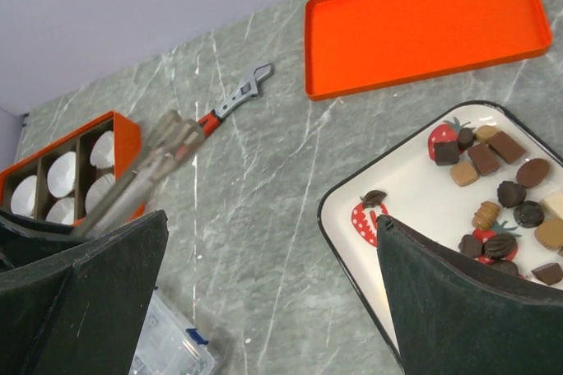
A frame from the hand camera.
Check the distance from my fingertips to the strawberry tray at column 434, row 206. [centimeters]

33.6 centimetres

Give the horizontal offset in the image from the fingertips to the chocolate at column 512, row 193. [centimeters]

right by 25.3 centimetres

How far must you still advance to be level with the chocolate at column 512, row 193? [centimeters]

15.0 centimetres

